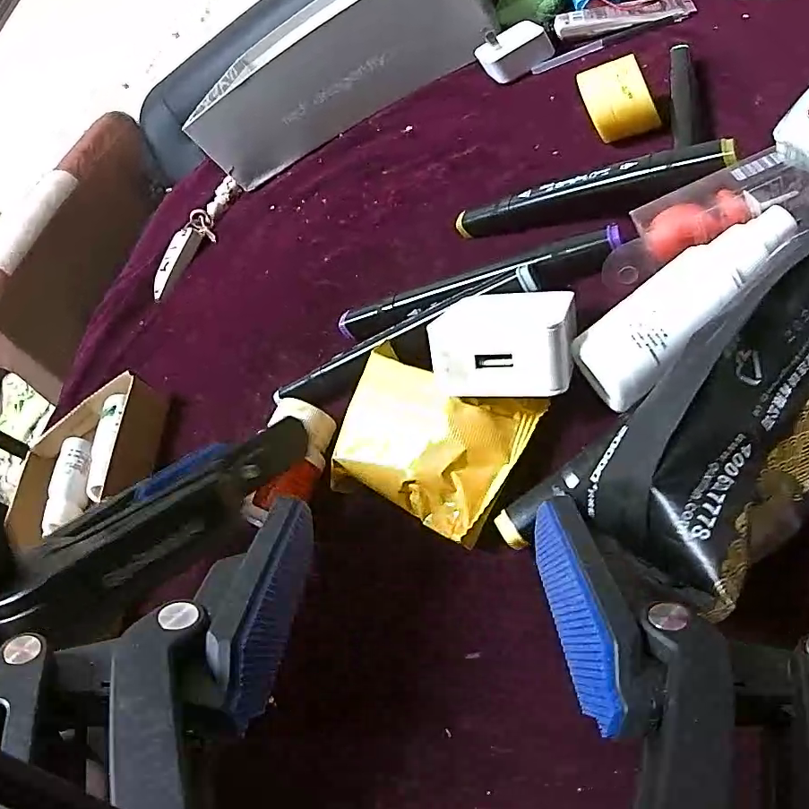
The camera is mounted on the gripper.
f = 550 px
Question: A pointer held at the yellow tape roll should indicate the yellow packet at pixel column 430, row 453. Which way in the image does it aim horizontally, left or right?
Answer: left

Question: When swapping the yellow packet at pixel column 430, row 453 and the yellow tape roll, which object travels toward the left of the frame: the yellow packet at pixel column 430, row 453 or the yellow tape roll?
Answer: the yellow tape roll

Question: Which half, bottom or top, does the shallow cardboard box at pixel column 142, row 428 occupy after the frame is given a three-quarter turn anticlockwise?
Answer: top

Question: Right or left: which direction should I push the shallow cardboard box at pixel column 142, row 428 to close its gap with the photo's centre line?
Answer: right

